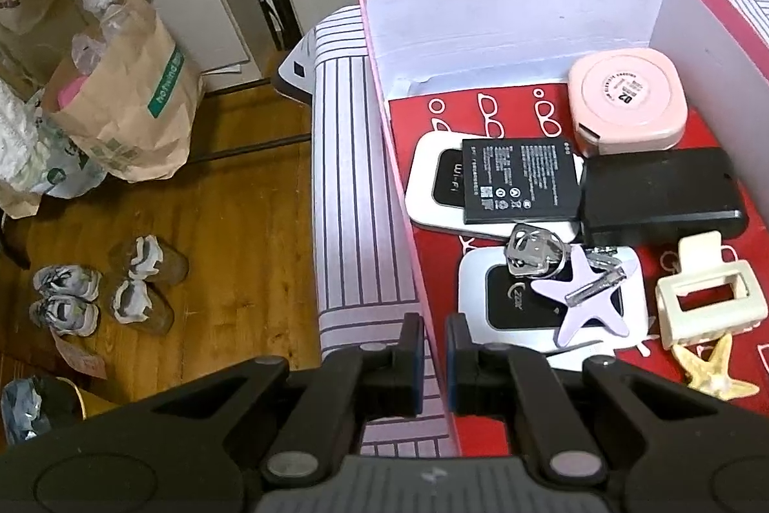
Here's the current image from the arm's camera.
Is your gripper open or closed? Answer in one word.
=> Open
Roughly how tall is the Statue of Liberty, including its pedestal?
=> About 93 metres
How wide does the black battery at pixel (519, 182) measure? Answer in m. Leave out the unit.
=> 0.064
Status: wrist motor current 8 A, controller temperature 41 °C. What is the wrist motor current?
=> 8 A
Who's closer to the camera, the lilac star clip at pixel (587, 295) or the black battery at pixel (519, 182)?
=> lilac star clip
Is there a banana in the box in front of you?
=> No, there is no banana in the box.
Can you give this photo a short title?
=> Box of small gadgets and hair clips
